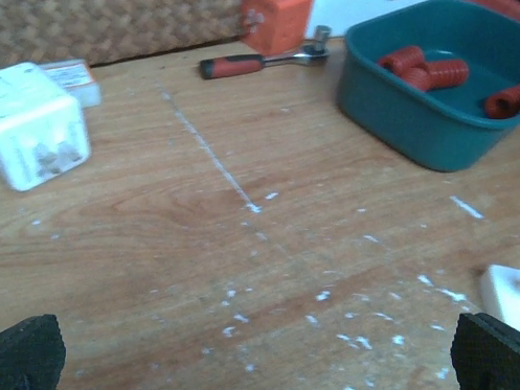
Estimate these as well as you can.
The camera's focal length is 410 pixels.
<question>How far do the arm's fingertips sit from the teal tray at [441, 129]?
(A) 10.7 inches
(B) 6.7 inches
(C) 17.1 inches
(D) 4.2 inches</question>
<answer>(A) 10.7 inches</answer>
<question>how far do I still have to push forward to be even with the woven basket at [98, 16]
(A) 22.0 inches
(B) 11.8 inches</question>
<answer>(B) 11.8 inches</answer>
<question>What's the left-right separation from the fingertips to the orange block at [275, 3] (inches)?</question>
<answer>right by 0.6 inches</answer>
<question>For the white plug adapter at [27, 125], what's the left/right correction for the gripper?
(A) right by 5.4 inches
(B) left by 5.4 inches</question>
<answer>(B) left by 5.4 inches</answer>
<question>Gripper needs to face the woven basket. What's the shift across and up/down?
(A) left by 5.3 inches / up by 2.3 inches
(B) right by 5.3 inches / down by 2.3 inches
(C) left by 5.3 inches / down by 2.3 inches
(D) right by 5.3 inches / up by 2.3 inches</question>
<answer>(A) left by 5.3 inches / up by 2.3 inches</answer>
<question>The white plug adapter at [27, 125] — how far ahead of the fingertips along the approach axis?
(A) 11.4 inches
(B) 6.4 inches</question>
<answer>(B) 6.4 inches</answer>
<question>Camera frame question: should the TCP go up or down to point at the orange block at [275, 3]?
(A) up
(B) down</question>
<answer>(A) up</answer>
